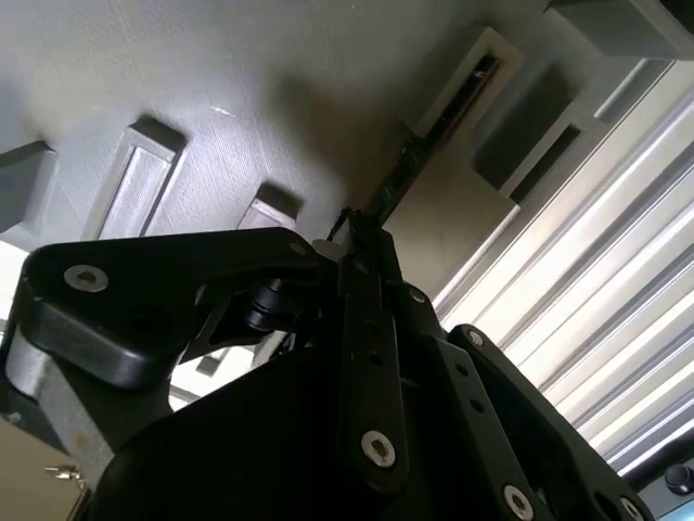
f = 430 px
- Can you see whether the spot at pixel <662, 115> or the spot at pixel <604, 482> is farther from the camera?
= spot at pixel <662, 115>
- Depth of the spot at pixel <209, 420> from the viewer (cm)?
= 6.5
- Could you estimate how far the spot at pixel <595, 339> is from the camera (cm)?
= 21.6
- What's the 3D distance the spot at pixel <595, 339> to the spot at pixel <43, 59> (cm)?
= 26.0
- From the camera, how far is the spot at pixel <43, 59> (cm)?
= 13.8
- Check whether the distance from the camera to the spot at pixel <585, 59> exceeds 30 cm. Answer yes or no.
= no
